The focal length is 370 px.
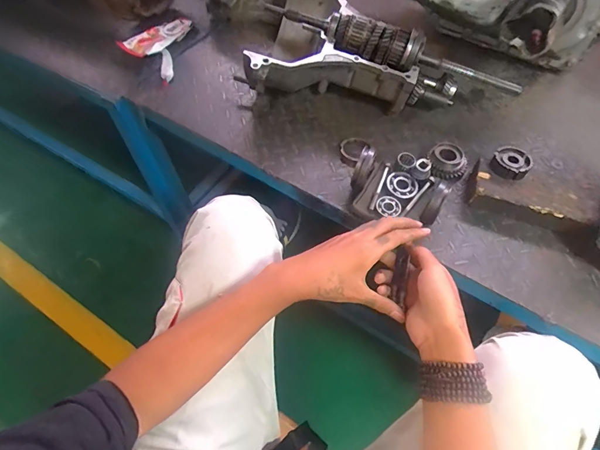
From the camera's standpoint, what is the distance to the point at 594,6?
2.186ft

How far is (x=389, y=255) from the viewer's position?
0.485 metres

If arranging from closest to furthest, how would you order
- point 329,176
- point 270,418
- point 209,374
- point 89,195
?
point 209,374 < point 270,418 < point 329,176 < point 89,195

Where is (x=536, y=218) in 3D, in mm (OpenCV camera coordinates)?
(378, -10, 586)

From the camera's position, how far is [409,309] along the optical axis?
46.4cm

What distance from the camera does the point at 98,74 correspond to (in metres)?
0.784

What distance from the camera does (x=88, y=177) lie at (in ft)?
4.276

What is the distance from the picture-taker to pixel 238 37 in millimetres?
908

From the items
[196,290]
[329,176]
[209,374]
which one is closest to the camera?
[209,374]

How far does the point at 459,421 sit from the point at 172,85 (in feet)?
2.671

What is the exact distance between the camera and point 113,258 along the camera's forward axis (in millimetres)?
1410

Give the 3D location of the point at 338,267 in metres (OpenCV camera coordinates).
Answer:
(0.047, 0.051, 0.443)

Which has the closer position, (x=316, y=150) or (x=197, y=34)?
(x=316, y=150)

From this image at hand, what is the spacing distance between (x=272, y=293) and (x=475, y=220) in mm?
394

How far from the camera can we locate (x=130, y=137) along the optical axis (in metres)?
0.948

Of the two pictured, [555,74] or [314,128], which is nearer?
[314,128]

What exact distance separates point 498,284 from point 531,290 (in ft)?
0.153

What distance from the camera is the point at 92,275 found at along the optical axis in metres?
1.390

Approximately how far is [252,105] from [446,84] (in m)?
0.394

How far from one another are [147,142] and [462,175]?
2.554 feet

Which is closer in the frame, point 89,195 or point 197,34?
point 197,34

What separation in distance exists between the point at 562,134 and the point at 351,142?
0.432 m

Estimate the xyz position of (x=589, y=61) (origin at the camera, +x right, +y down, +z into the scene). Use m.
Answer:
(0.681, -0.383, 0.862)
